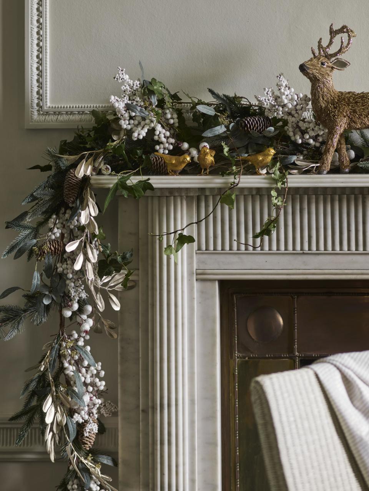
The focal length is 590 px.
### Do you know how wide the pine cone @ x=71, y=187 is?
3 cm

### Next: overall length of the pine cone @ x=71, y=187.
8 cm

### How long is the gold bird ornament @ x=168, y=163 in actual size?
8 cm

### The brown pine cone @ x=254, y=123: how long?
7 cm

